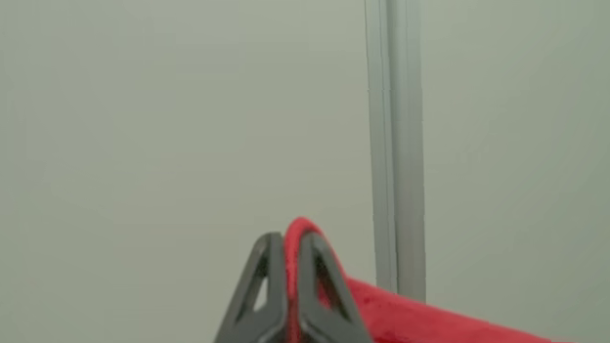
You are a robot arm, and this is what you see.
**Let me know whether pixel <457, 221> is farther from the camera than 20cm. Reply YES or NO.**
YES

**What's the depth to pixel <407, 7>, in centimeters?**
Looks like 47.6cm.

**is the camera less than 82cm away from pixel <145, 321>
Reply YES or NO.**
YES

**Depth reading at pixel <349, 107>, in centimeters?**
I'd say 47.1cm.

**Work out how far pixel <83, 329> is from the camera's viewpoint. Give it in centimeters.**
The camera is 43.1cm from pixel <83, 329>.

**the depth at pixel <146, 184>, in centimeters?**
Somewhere near 42.8cm.

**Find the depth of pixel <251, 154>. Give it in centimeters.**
Roughly 45.0cm.

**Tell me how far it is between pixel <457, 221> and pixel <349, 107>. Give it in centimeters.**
Looks like 16.8cm.

